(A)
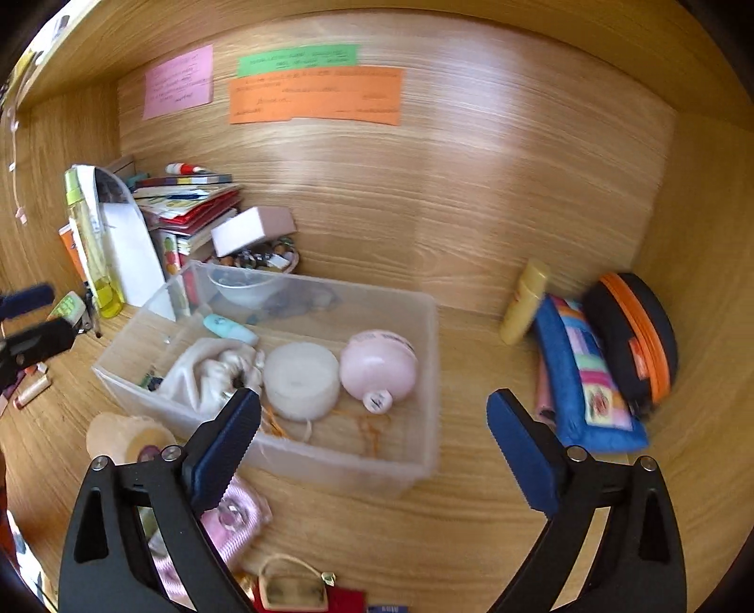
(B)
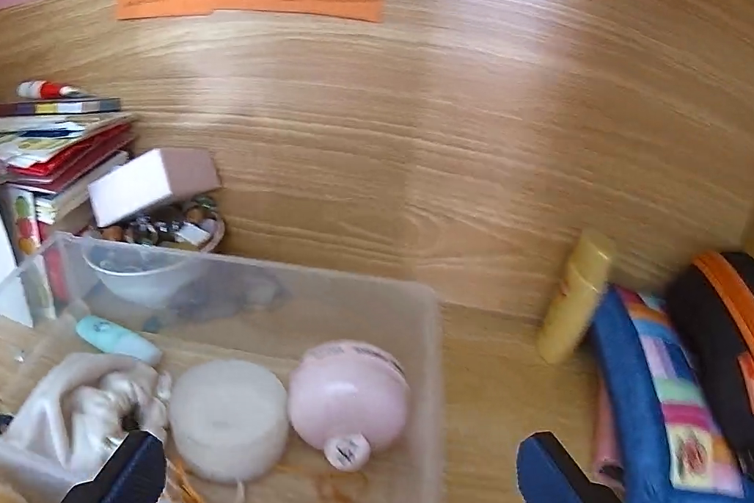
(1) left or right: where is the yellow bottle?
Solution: right
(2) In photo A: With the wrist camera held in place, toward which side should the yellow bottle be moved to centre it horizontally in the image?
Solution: left
